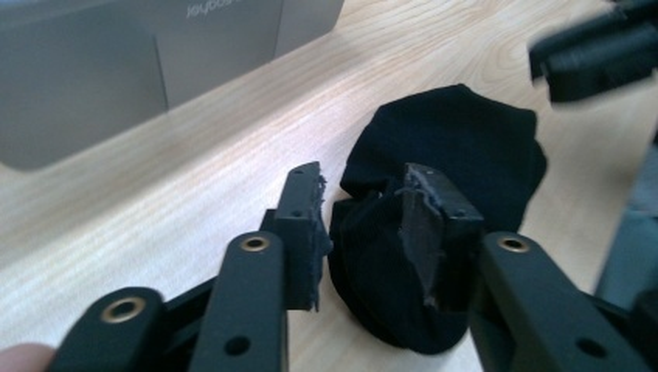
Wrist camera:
**Question:** Please determine how far apart pixel (x=233, y=113) and the black sock seen at (x=457, y=148) are.
**Answer:** They're about 13.3cm apart.

**Question:** How far from the camera would you say pixel (x=315, y=67) is?
**Answer:** That's 22.2cm.

**Question:** Where along the depth axis is the black sock seen at (x=457, y=148), counting from the camera?
**Answer:** About 20.5cm from the camera.

